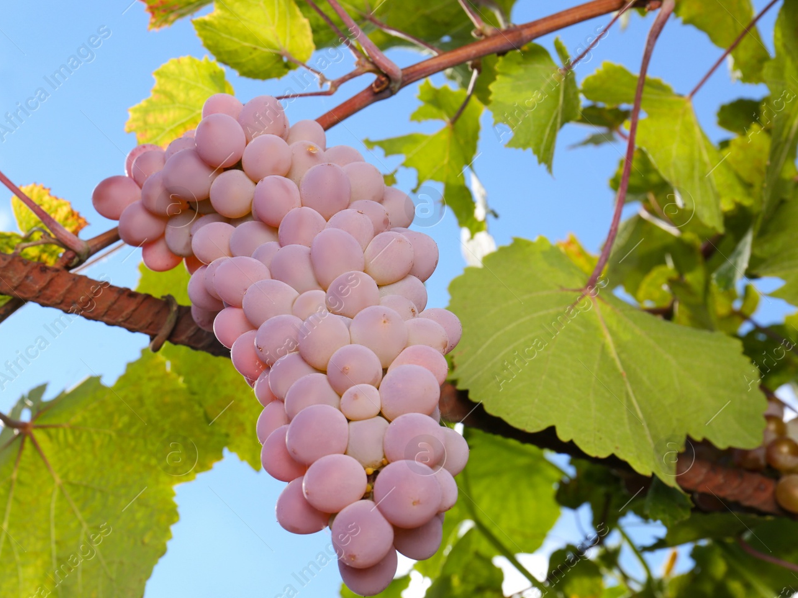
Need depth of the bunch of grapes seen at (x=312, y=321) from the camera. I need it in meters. 0.329 m or so.
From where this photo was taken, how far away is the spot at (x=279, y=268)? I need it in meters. 0.350 m from the camera.
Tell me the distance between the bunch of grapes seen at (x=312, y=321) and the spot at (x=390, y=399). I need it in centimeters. It comes to 3.8 cm.
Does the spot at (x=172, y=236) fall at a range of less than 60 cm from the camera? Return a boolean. True
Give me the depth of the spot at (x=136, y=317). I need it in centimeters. It's about 43.2 cm away.
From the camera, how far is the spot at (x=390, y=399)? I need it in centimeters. Roughly 31.6 cm from the viewpoint.
